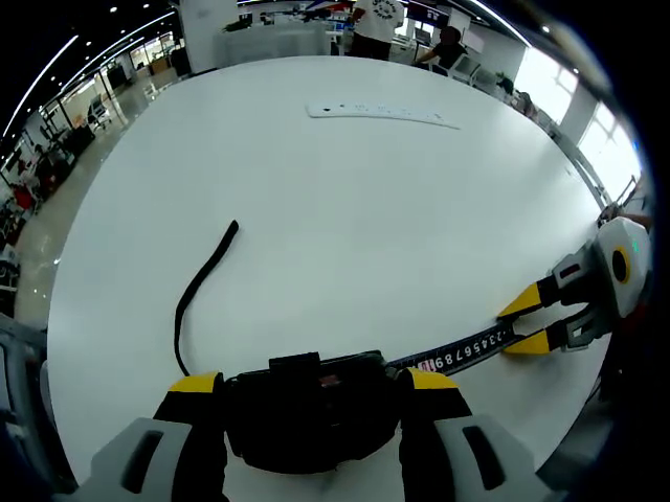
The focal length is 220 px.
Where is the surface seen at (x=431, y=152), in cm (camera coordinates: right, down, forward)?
(15.8, -16.4, 26.0)

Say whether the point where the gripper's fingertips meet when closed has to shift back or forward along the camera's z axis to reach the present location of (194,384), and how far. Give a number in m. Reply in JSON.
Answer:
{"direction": "back", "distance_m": 0.037}

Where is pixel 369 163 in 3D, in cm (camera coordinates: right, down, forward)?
(5.5, -11.9, 23.5)

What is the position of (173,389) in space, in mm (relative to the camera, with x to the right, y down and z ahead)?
(-66, 55, 71)

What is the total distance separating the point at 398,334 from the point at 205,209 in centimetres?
21.2

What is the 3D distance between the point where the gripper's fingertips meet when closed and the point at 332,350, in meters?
0.034

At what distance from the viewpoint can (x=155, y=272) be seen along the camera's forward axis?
16.8cm

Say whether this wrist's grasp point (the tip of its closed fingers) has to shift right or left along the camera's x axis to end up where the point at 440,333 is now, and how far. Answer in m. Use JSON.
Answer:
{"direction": "right", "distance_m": 0.092}

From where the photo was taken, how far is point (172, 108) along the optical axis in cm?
34.3

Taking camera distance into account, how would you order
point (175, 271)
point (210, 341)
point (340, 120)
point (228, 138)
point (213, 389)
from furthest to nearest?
point (340, 120) → point (228, 138) → point (175, 271) → point (210, 341) → point (213, 389)

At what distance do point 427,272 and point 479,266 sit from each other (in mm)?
68

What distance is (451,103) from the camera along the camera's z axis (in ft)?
1.309

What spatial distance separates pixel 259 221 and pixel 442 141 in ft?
1.024

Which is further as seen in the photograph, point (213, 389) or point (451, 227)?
point (451, 227)

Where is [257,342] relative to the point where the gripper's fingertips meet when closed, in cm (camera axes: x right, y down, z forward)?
(-5.1, -0.3, 3.4)

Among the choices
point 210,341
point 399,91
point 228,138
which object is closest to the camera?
point 210,341

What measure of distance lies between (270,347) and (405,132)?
33.9 centimetres

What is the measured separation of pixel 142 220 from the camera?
0.194 metres

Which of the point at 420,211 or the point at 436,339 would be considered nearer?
the point at 436,339

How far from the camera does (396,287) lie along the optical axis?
17.2 cm

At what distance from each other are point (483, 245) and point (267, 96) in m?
0.432

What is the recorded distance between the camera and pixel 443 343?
15.2 centimetres

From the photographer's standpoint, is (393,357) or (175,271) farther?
(175,271)

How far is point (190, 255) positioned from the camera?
0.177m

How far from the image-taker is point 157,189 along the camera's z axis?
0.703ft

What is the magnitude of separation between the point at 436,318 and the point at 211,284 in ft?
0.609

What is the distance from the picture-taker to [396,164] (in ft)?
0.781
